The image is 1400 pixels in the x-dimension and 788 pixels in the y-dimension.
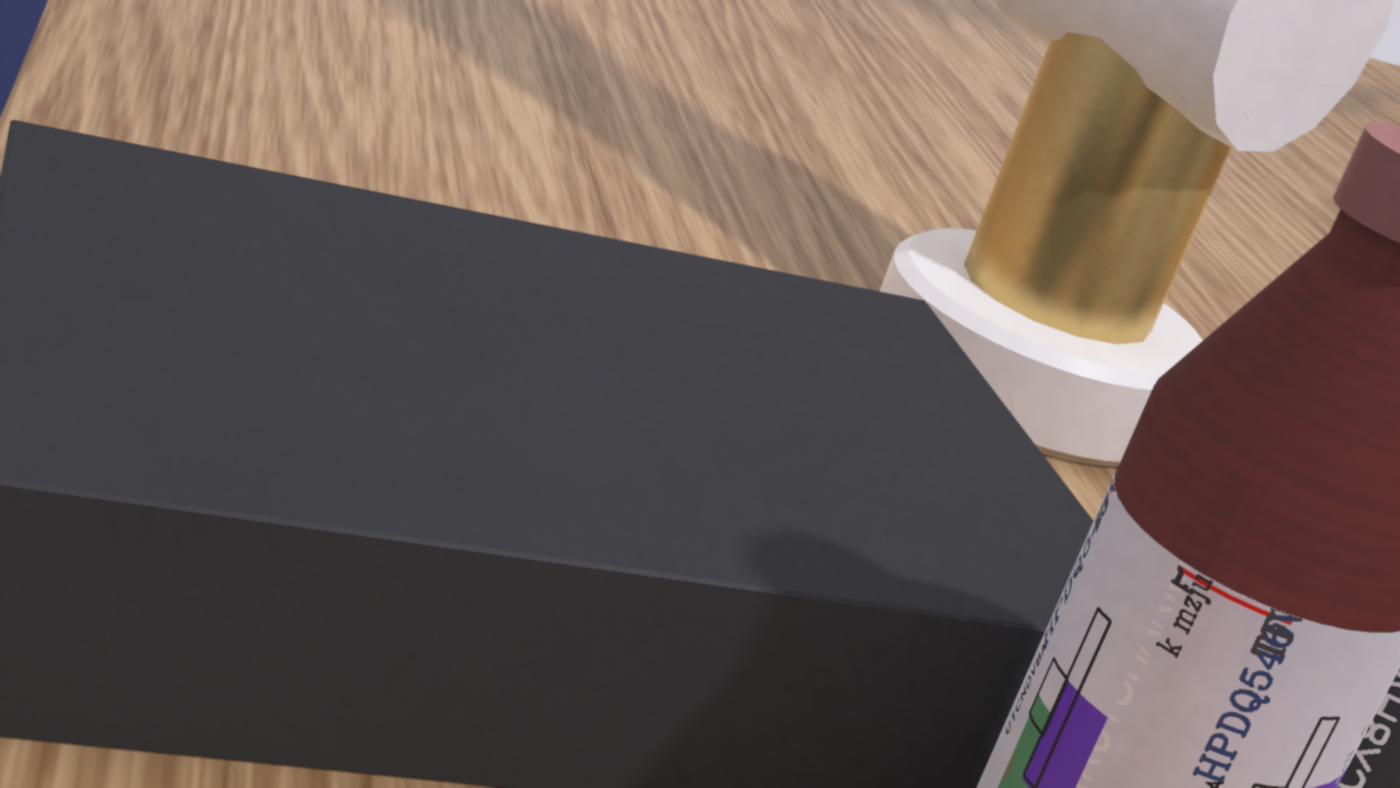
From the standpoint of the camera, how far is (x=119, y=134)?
0.684 meters

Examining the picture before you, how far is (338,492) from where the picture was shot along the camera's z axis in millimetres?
404

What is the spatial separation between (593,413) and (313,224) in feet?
0.321

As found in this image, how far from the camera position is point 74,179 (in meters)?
0.499

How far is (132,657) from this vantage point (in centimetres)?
39.4

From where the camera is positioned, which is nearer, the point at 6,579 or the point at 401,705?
the point at 6,579

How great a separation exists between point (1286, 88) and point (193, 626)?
1.316 ft

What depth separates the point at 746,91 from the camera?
0.963 meters

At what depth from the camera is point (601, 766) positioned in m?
0.433

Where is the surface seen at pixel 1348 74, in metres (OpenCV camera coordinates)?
(0.207, -0.102, 0.669)

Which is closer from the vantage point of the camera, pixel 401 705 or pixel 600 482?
pixel 401 705

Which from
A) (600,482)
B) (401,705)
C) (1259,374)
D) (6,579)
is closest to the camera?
(1259,374)

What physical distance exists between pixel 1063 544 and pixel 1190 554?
0.425 ft

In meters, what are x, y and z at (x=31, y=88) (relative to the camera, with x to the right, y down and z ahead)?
(-0.222, -0.101, 0.696)

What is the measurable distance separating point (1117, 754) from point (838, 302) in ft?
0.770

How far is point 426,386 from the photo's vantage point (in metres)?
0.457

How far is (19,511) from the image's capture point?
0.375 meters

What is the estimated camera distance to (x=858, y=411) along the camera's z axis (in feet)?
1.702

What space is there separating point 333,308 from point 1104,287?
29.4 cm

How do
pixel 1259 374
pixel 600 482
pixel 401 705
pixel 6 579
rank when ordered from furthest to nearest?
pixel 600 482, pixel 401 705, pixel 6 579, pixel 1259 374

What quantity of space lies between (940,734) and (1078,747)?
78mm

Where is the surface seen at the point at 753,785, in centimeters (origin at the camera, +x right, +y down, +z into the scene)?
(1.1, 8.3, 44.5)

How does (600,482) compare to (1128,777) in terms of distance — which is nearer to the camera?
(1128,777)
